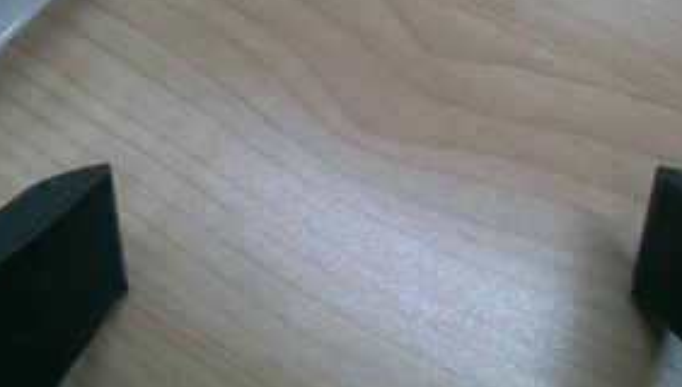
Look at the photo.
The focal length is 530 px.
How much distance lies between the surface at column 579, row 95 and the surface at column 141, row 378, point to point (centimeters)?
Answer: 12.6
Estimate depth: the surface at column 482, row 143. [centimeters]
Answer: 13.3
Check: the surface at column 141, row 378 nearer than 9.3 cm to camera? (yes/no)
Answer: no
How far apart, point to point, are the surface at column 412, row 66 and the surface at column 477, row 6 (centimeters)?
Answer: 2.7
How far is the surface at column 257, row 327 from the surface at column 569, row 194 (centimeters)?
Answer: 8.0
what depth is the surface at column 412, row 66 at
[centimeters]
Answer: 13.9
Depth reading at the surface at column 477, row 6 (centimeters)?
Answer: 14.4
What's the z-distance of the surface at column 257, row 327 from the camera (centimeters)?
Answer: 12.0
